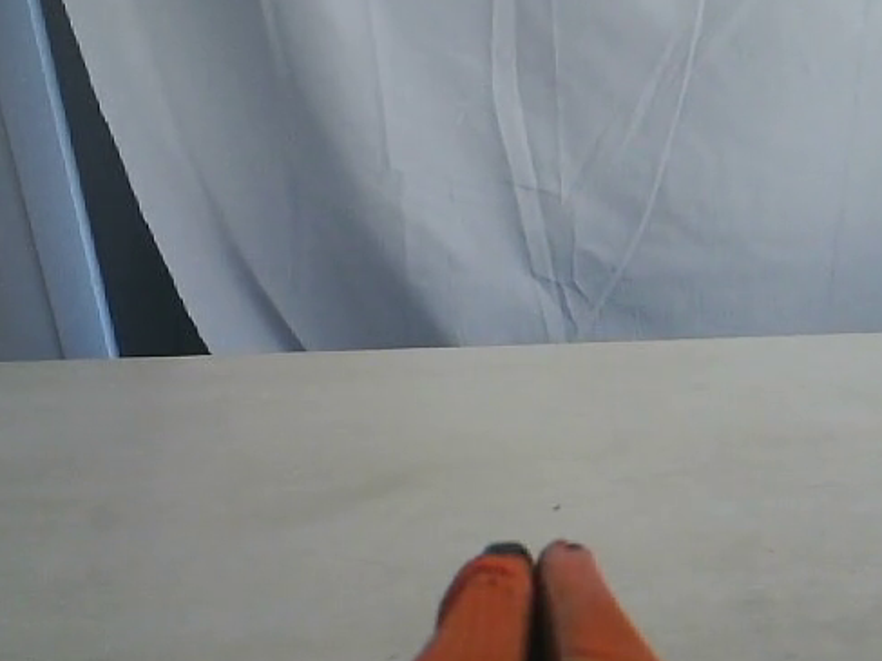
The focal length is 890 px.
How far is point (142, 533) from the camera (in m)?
0.484
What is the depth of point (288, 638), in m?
0.409
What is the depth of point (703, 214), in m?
0.807
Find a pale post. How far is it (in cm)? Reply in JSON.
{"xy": [53, 176], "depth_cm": 78.1}
